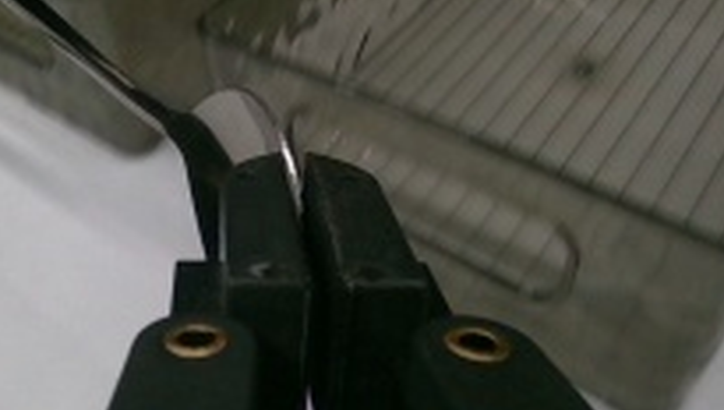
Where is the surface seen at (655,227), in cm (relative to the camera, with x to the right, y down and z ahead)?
(5.9, 0.4, 17.1)

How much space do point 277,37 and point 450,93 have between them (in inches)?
3.17

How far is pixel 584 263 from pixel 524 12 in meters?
0.179

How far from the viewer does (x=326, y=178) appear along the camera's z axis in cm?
9.7

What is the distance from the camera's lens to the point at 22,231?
0.863 ft

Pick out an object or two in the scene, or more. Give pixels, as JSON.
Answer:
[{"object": "metal spoon", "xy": [238, 125]}]

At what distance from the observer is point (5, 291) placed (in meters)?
0.246

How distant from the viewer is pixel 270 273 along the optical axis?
7.8 centimetres

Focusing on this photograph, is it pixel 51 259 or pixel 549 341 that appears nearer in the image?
pixel 549 341

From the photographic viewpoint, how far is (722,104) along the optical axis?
30.4 centimetres

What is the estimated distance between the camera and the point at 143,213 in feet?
0.881

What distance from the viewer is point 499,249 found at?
0.205 m

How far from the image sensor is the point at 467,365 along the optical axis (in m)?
0.069

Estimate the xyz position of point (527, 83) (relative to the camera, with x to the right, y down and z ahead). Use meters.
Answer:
(0.063, -0.048, 0.313)

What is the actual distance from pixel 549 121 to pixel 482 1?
7.9 cm

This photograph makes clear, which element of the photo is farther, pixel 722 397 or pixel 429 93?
pixel 429 93

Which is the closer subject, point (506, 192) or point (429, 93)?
point (506, 192)

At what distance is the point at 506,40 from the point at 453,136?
0.159 m
